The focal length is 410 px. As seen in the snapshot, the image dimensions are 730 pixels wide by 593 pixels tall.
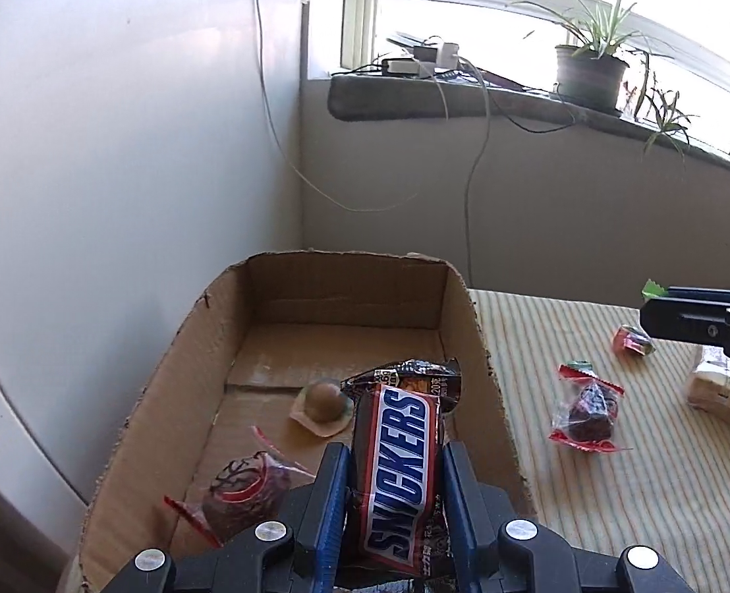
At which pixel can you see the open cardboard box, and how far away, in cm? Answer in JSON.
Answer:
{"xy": [473, 334], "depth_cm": 23.4}

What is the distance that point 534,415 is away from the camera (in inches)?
9.85

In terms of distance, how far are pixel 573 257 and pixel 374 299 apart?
54.6cm

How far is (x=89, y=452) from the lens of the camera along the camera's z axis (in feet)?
0.665

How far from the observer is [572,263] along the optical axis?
703mm

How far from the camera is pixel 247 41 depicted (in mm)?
389

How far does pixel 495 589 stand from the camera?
0.193 feet

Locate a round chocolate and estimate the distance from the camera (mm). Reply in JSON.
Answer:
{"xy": [326, 403], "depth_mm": 240}

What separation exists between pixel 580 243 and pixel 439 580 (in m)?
0.730

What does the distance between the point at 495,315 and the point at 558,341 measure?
0.062m

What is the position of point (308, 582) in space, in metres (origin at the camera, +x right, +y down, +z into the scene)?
(-0.012, 0.054, 0.064)

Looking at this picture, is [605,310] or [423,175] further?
[423,175]

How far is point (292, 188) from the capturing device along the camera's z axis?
65.6 cm

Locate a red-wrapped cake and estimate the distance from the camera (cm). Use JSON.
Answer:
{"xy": [242, 489], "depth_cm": 15.6}

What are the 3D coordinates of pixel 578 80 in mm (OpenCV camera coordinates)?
(370, -407, 584)

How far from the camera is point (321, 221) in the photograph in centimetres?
73.8

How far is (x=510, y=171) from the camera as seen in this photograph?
25.26 inches

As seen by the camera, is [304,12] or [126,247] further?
[304,12]

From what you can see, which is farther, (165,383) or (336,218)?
(336,218)

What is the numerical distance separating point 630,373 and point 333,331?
253mm
